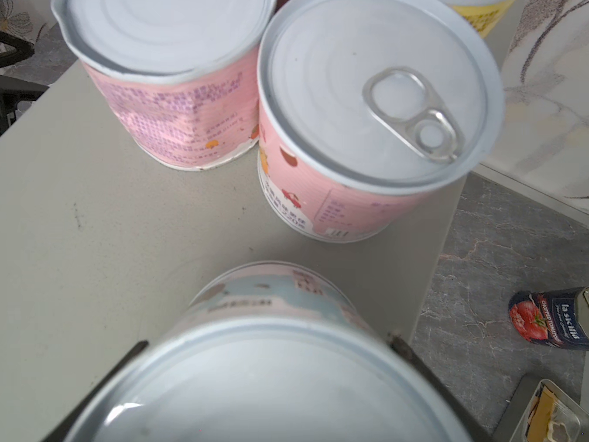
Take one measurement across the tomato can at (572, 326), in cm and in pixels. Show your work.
Physical size ≈ 7.8 cm
Endpoints: (570, 349), (578, 287)
Apparent size = √((578 - 570)² + (349 - 287)²) = 63 px
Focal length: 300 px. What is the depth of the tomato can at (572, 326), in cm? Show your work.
Depth = focal length · physical size / apparent size = 300 · 7.8 / 63 = 37.1 cm
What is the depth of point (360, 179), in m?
0.080
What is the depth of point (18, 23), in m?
0.609
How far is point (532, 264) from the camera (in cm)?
48.8
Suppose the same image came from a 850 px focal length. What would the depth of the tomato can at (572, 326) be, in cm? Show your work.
Depth = focal length · physical size / apparent size = 850 · 7.8 / 63 = 105.2 cm
